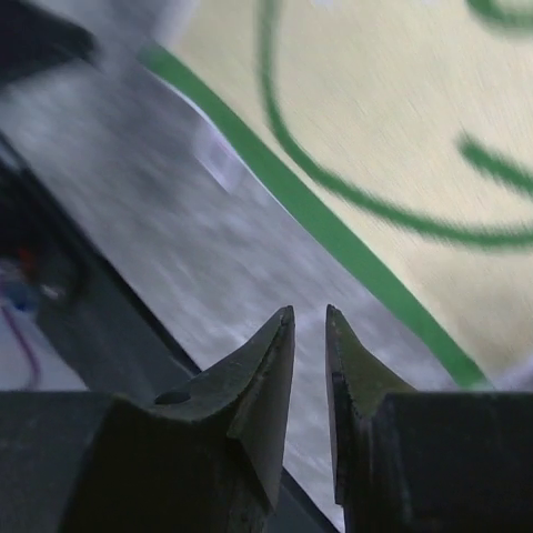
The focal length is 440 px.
Question: Determine the axial distance between the fingertips and the pale yellow frog towel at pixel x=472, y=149. Report lengths in m.
Answer: 0.059 meters

Question: What's the horizontal offset of the pale yellow frog towel from the tool tip in this view? Report lengths in m.
Answer: 0.061 meters to the right

